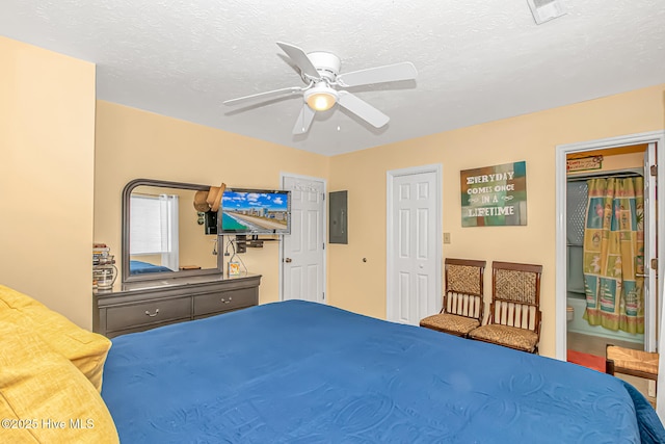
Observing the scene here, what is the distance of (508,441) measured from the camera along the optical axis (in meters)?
1.02

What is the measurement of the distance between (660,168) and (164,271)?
4373 mm

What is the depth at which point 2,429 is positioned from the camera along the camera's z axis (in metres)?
0.65

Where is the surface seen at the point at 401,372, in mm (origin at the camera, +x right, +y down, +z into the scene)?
(305, 665, 1474)

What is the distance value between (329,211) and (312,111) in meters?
2.48

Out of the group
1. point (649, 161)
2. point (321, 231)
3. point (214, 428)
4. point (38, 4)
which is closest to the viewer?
point (214, 428)

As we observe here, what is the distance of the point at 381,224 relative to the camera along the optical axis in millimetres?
4406

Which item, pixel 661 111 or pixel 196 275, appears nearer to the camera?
pixel 661 111

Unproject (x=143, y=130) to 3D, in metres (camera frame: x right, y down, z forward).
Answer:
(-1.81, -0.88, 3.21)

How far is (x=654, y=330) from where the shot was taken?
2.71 metres

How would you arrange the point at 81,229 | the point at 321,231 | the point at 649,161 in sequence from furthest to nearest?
the point at 321,231, the point at 649,161, the point at 81,229

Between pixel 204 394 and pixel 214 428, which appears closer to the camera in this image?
pixel 214 428

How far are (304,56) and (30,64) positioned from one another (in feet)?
5.88

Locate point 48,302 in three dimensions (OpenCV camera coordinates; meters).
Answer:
(-1.82, 0.51, 2.13)

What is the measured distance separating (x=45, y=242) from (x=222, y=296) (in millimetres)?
1561

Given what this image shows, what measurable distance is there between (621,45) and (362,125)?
210 cm

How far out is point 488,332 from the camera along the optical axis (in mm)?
2939

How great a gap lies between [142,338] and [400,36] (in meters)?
2.23

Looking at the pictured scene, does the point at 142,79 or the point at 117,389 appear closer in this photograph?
the point at 117,389

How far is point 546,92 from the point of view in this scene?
2699 mm

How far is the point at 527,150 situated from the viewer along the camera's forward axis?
323cm

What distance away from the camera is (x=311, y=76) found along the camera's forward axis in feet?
6.22

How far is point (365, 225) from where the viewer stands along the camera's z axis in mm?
4590
